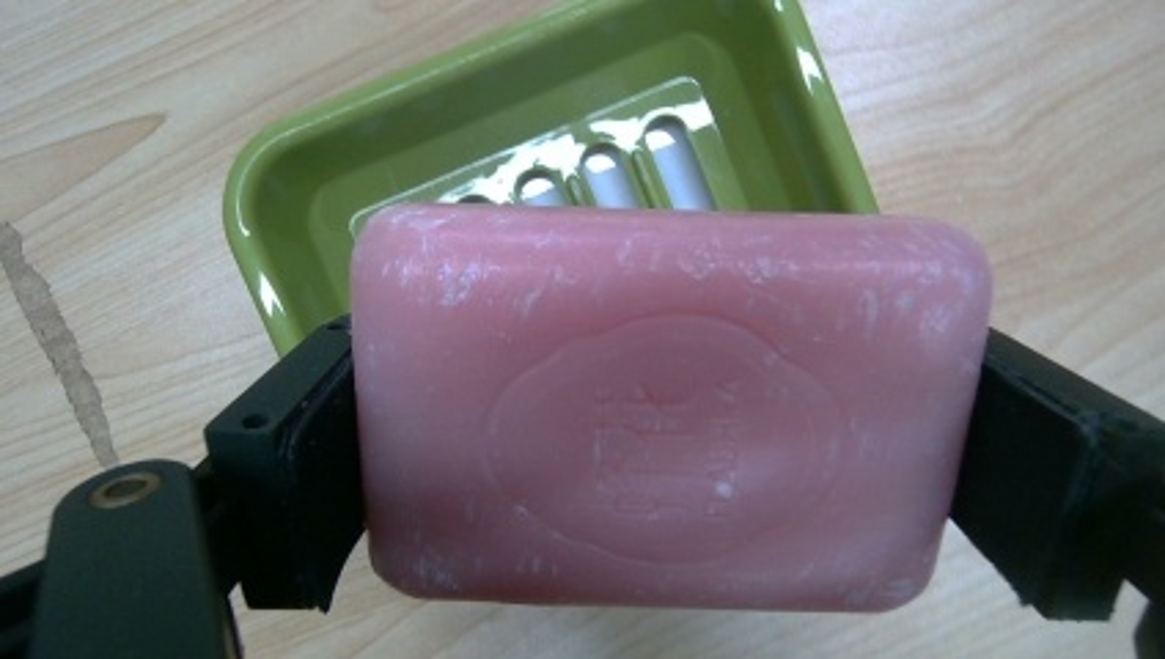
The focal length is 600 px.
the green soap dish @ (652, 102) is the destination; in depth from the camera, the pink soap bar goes farther
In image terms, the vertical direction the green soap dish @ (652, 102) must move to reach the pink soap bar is down.
